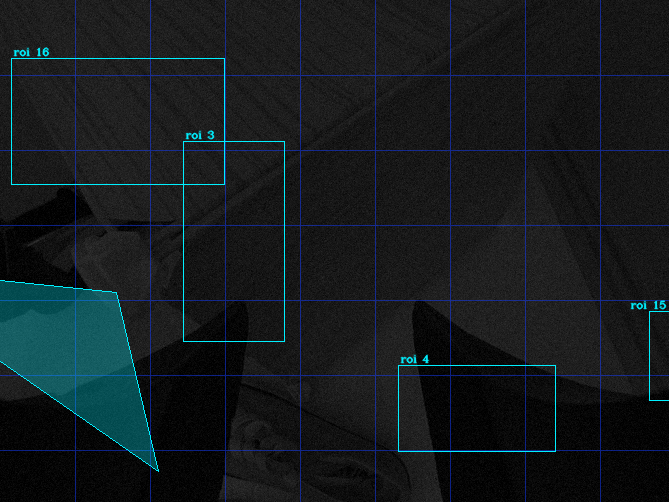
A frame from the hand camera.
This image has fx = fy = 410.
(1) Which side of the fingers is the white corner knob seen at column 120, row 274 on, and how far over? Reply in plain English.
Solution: The side-to-side move that centers the gripper on the white corner knob seen at column 120, row 274 is 0.070 metres to the left.
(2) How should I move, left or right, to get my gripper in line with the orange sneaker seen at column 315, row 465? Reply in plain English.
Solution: The orange sneaker seen at column 315, row 465 is positioned to the gripper's left.
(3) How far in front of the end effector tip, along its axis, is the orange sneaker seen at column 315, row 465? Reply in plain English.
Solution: Along where the gripper points, the separation between its tips and the orange sneaker seen at column 315, row 465 is 0.009 metres.
